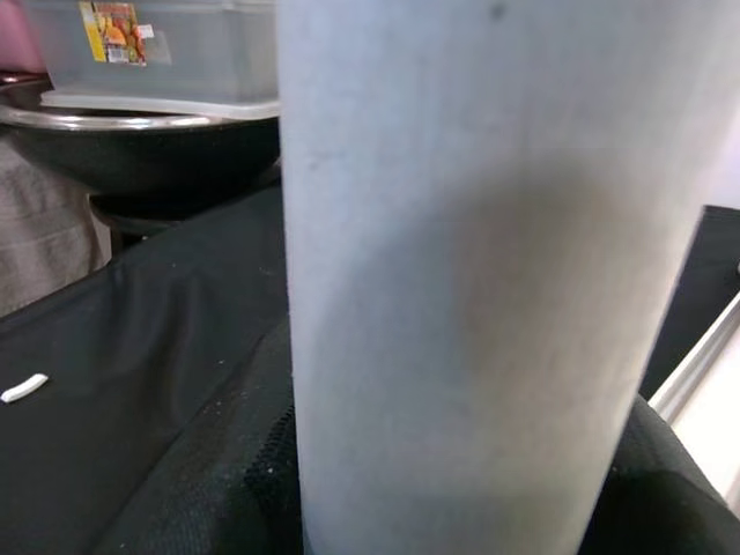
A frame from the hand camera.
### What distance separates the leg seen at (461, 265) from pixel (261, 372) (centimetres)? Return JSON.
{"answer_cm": 3.4}

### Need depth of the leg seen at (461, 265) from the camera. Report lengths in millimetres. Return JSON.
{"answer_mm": 51}

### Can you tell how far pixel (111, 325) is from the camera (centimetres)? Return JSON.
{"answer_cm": 27.4}

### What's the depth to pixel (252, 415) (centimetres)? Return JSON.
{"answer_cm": 6.3}

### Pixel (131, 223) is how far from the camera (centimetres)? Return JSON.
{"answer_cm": 41.3}

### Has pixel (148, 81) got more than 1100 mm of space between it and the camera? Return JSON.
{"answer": false}

